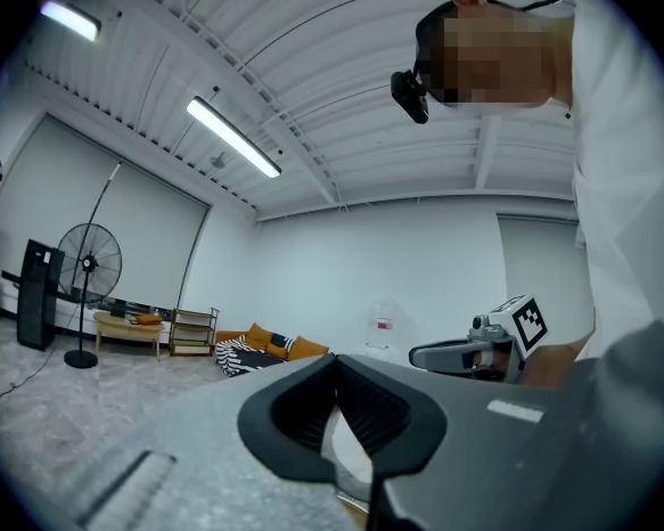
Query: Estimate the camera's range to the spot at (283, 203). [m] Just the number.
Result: 3.19
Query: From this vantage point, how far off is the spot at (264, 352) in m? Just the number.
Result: 2.19
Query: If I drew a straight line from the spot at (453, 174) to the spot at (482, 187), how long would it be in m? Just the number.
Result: 0.38
